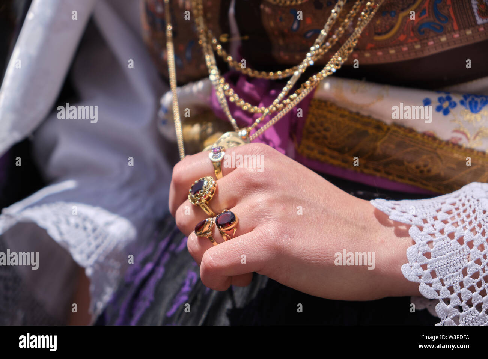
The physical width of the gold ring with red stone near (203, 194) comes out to 17 millimeters.
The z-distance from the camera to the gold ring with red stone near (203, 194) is 208 millimeters.
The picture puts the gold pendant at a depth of 236 millimeters.
